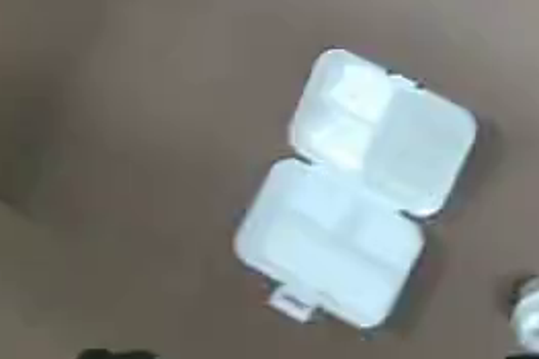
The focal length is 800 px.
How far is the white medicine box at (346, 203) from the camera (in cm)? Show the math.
True size ≈ 16.6 cm
Endpoints: (293, 317), (406, 78)
Size in pixels = √((406 − 293)² + (317 − 78)²) = 264 px
Depth = focal length × true size ÷ size in pixels = 800 × 16.6 ÷ 264 = 50.3 cm
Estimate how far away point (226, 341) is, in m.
0.551
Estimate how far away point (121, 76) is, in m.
0.555
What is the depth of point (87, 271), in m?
0.572
